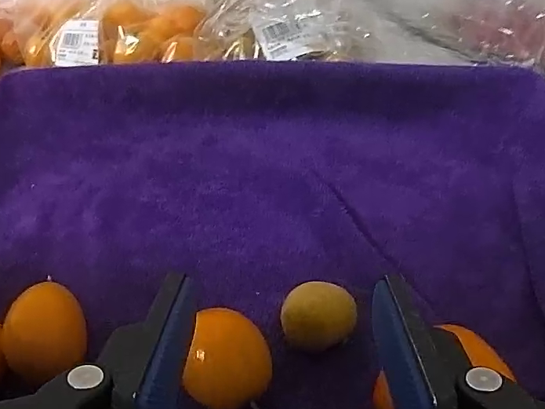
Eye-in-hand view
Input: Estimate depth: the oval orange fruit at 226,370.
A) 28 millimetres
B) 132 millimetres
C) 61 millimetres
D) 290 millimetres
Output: B
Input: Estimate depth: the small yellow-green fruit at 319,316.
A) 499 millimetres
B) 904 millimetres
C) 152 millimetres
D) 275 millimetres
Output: C
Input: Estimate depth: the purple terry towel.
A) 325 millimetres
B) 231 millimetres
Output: B
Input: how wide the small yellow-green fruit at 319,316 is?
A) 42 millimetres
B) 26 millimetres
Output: B
